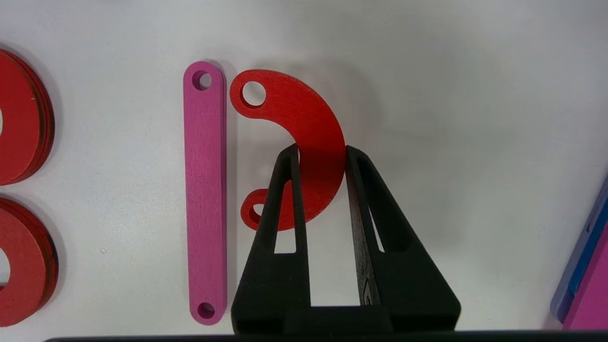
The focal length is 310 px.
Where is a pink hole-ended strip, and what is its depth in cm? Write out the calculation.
Location: (203, 99)
Edges: (204, 61), (205, 324)
Size in pixels = sqrt((205 - 204)**2 + (324 - 61)**2) = 263 px
Actual size ~ 12.8 cm
Depth = focal length * actual size / size in pixels = 310 * 12.8 / 263 = 15.1 cm
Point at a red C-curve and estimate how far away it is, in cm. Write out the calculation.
Location: (294, 107)
Edges: (257, 69), (336, 193)
Size in pixels = sqrt((336 - 257)**2 + (193 - 69)**2) = 147 px
Actual size ~ 5.8 cm
Depth = focal length * actual size / size in pixels = 310 * 5.8 / 147 = 12.2 cm
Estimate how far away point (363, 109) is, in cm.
14.0
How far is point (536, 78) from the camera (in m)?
0.131
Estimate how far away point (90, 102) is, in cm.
15.4
